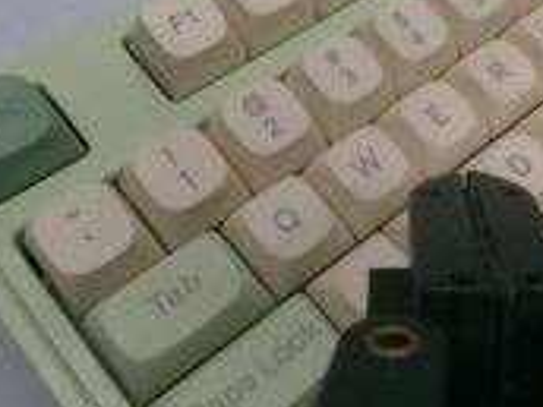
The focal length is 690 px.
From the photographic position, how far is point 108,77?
146 millimetres

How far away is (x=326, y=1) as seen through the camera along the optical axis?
0.152 meters

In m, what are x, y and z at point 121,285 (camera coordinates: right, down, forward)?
(-0.025, 0.014, 0.123)

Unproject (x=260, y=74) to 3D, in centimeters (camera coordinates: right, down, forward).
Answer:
(-0.2, -2.7, 14.5)

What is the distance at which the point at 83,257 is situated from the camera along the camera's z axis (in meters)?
0.120

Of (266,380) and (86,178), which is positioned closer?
(266,380)

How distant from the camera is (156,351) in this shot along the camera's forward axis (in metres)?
0.114

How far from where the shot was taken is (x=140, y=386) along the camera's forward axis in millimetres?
116

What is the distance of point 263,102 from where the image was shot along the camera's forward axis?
0.134m

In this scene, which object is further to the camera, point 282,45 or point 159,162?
point 282,45

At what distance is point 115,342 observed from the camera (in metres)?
0.115

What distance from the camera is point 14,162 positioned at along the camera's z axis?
0.130m

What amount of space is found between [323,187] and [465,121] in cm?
3.3

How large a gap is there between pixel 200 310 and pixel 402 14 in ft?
0.247

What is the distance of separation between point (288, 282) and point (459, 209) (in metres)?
0.043

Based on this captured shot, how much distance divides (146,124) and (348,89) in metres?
0.040

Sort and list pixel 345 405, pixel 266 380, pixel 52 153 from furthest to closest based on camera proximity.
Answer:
1. pixel 52 153
2. pixel 266 380
3. pixel 345 405

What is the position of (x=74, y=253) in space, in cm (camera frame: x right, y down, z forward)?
(-3.2, 0.8, 12.1)

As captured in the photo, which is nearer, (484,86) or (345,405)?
(345,405)

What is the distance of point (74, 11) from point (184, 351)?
11.7 cm

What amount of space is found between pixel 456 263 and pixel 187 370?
57 millimetres

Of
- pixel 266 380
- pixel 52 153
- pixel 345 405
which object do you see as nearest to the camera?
pixel 345 405

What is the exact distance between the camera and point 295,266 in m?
0.122
